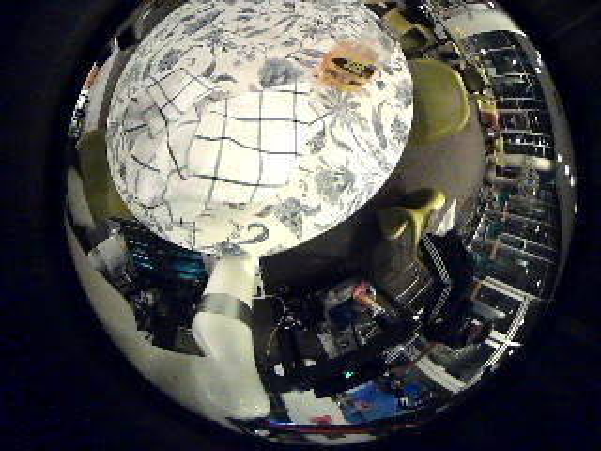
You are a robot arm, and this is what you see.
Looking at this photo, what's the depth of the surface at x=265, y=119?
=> 203 millimeters
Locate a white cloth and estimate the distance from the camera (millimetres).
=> x=252, y=136, 193 millimeters
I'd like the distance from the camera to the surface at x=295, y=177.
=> 253 millimeters
